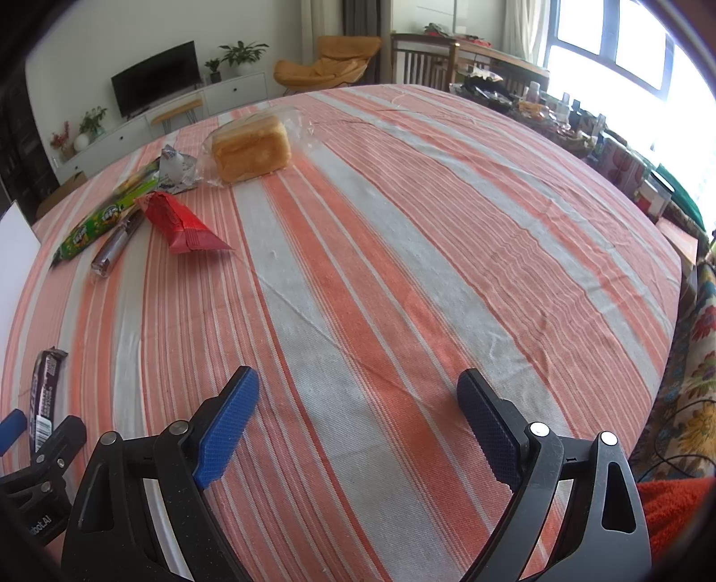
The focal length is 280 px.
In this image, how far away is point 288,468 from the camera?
0.09 m

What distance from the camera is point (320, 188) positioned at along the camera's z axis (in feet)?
0.70

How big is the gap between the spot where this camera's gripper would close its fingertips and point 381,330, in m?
0.02

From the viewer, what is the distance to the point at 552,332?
12.8 cm

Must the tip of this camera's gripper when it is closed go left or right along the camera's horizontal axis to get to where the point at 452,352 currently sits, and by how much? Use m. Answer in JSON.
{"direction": "right", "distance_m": 0.046}

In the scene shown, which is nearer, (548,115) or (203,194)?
(203,194)

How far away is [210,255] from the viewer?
16.8 cm

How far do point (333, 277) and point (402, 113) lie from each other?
0.35m

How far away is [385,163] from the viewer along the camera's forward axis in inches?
9.40

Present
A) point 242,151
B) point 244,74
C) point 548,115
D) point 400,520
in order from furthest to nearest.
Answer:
point 244,74
point 548,115
point 242,151
point 400,520

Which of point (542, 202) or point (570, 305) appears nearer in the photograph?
point (570, 305)

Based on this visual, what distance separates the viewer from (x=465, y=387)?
0.10m

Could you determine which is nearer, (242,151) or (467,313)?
(467,313)

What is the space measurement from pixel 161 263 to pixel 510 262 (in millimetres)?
245

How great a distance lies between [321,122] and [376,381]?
0.35 meters

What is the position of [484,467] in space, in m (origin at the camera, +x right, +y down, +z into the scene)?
(0.055, 0.073, 0.091)

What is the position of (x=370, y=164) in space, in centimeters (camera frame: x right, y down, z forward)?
(1.5, -12.2, 23.7)

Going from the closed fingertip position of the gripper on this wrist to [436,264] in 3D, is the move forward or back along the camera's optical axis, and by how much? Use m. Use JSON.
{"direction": "forward", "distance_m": 0.030}

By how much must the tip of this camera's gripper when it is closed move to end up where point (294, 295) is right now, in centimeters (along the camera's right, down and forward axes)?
(-3.3, -3.7, 1.8)

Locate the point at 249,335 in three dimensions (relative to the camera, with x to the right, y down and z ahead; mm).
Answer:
(-53, 20, 132)

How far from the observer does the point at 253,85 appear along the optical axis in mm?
1898

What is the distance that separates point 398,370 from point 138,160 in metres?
0.52

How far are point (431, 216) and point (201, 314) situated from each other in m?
0.17

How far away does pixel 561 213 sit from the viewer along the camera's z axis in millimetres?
201

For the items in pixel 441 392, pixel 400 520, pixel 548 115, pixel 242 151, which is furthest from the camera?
pixel 548 115

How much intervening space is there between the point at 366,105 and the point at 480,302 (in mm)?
404

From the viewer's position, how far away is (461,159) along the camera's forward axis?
9.90 inches
